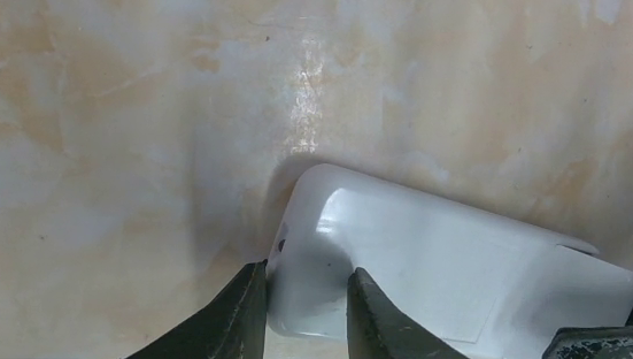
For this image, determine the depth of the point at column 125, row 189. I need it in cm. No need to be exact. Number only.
13
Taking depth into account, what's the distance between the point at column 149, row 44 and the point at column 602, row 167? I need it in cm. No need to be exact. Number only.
18
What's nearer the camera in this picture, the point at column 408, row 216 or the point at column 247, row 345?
point at column 247, row 345
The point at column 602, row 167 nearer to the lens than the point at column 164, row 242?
No
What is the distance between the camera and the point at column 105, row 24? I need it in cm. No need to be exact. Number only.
12
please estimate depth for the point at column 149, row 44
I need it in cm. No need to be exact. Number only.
13
